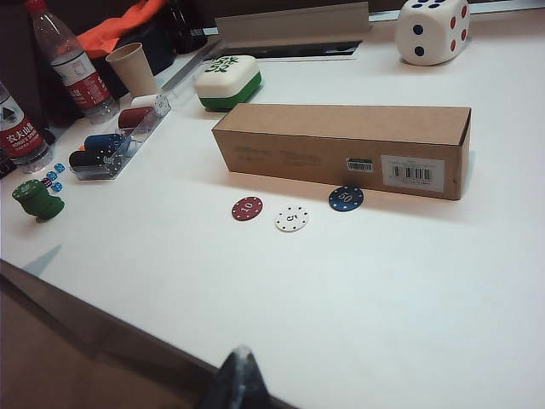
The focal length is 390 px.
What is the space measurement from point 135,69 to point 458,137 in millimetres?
624

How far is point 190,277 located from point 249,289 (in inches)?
2.90

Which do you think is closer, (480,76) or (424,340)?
(424,340)

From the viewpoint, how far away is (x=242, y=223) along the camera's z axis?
44.8 cm

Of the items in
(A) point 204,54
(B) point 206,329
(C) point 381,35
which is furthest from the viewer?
(A) point 204,54

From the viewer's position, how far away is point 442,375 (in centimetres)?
27.7

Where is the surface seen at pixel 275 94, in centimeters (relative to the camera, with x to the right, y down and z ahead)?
(-0.3, -18.5, 65.8)

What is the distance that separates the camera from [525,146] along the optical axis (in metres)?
0.413

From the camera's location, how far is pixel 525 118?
44.6cm

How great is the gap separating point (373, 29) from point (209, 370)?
66.3 cm

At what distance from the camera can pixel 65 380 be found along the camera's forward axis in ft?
3.635

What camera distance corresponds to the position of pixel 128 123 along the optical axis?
0.669 m

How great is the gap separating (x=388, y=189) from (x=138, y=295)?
29.0cm

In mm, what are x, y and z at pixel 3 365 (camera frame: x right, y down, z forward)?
(-866, 512, 1219)

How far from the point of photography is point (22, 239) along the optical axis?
54.8 centimetres

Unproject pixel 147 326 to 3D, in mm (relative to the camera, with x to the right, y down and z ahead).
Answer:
(-126, 120, 378)

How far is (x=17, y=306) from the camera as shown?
1391 millimetres

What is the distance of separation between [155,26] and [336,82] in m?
0.469

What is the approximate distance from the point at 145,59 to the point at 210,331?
604mm

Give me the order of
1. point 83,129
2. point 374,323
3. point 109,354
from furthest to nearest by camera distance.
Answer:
point 109,354
point 83,129
point 374,323

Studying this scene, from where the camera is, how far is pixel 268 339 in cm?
33.3

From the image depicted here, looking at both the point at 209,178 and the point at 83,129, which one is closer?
the point at 209,178
